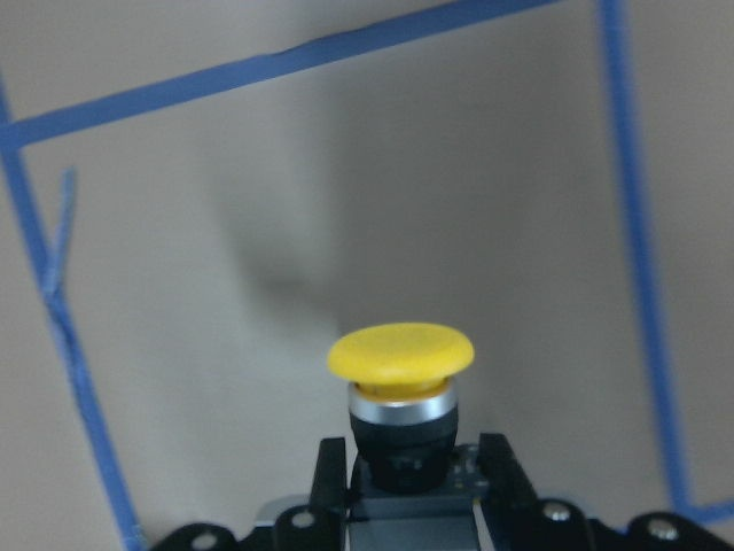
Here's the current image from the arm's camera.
the yellow-capped button length: 4.0 cm
depth reading for the yellow-capped button: 14.4 cm
